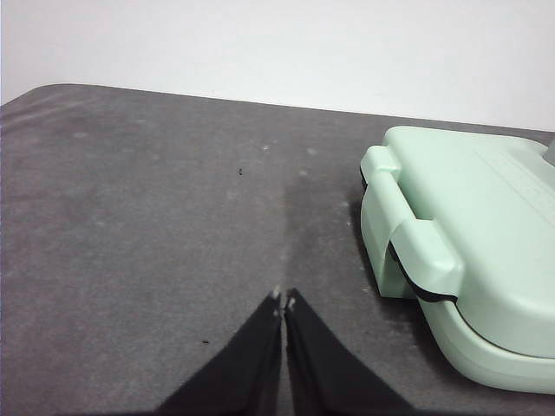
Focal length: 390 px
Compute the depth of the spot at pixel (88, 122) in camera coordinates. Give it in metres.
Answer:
0.544 m.
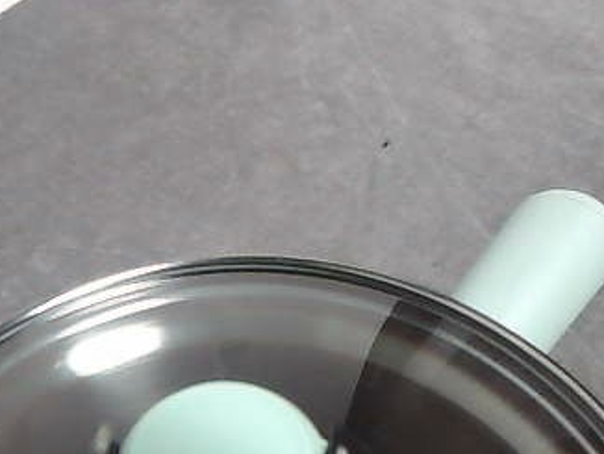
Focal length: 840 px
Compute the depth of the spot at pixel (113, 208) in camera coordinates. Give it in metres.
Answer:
0.422 m.
